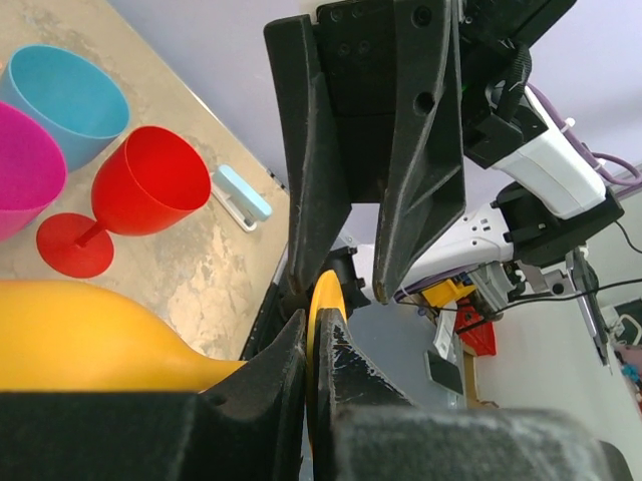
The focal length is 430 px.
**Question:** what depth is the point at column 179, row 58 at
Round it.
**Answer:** It's about 75 centimeters away.

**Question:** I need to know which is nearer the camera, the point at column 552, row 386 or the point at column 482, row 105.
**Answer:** The point at column 482, row 105 is closer.

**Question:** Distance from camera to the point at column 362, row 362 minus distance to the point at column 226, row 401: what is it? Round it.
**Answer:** Depth difference is 2 centimeters.

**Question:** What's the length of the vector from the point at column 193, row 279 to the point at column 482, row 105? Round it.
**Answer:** Somewhere around 41 centimeters.

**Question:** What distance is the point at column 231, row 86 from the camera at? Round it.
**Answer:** I'd say 76 centimeters.

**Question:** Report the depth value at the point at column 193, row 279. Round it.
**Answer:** Depth: 56 centimeters.

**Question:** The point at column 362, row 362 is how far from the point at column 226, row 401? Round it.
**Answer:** About 3 centimeters.

